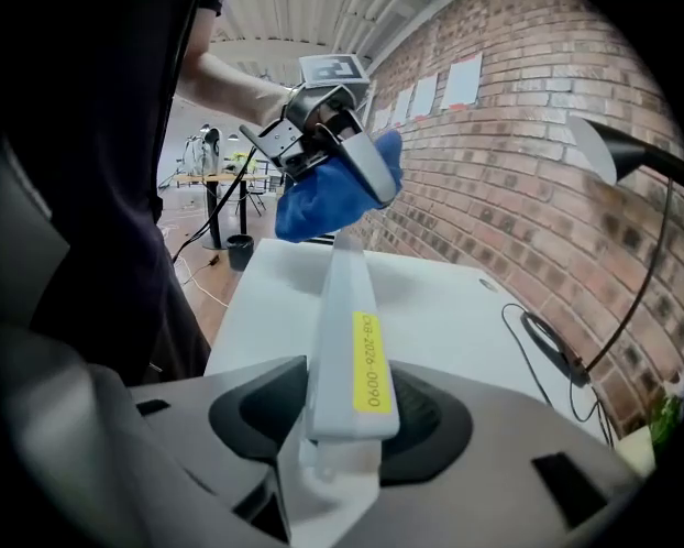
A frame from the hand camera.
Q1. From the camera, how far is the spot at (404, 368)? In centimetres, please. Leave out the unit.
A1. 8.6

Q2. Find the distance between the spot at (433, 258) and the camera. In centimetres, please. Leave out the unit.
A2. 63.3

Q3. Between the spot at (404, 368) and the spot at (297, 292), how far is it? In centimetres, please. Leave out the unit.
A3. 12.9

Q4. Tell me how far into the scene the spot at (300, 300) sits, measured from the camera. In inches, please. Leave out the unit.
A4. 6.6

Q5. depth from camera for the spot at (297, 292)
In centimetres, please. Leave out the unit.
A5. 17.7

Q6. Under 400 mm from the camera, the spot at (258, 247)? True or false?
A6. true

